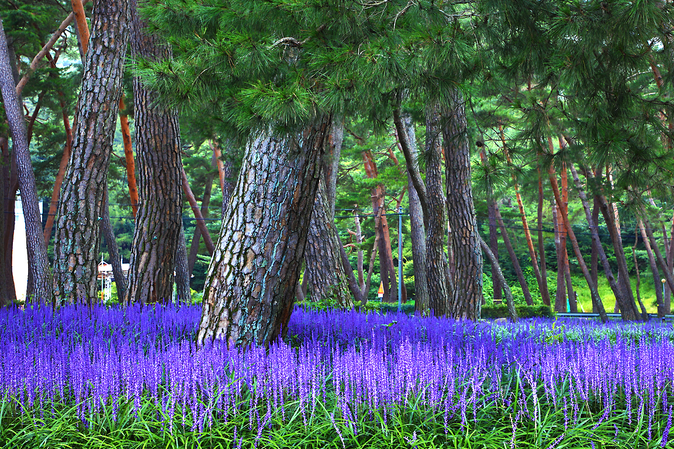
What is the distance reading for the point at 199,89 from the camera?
405 cm

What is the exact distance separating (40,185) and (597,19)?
21.7 m

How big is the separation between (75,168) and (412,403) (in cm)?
575

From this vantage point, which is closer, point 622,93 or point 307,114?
point 307,114

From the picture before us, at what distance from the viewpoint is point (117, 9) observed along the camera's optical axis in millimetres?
7708

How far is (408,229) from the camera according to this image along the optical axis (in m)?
27.3

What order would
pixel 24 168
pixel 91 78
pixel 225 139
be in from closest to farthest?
pixel 225 139 < pixel 91 78 < pixel 24 168

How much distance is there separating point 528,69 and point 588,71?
46 cm

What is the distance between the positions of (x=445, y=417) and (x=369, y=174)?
20.0m

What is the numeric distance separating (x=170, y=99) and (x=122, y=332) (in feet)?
7.76

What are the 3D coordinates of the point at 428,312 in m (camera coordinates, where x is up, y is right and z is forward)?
(-1.17, 1.22, 8.38)

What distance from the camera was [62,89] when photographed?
57.0 feet

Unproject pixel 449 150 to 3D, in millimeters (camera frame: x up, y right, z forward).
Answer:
(965, 1480, 8298)

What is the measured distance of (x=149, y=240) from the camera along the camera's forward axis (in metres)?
7.83

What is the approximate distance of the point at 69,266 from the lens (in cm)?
756

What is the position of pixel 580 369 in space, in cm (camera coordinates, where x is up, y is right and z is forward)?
(-81, 137, 355)

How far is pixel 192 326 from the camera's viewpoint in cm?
557

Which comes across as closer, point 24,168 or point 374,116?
point 374,116

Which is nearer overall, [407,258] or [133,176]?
[133,176]

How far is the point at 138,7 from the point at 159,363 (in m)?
2.84

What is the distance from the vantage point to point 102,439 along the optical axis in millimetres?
2999

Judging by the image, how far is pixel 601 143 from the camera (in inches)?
186

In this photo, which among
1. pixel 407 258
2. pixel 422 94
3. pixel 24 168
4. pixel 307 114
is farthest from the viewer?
pixel 407 258
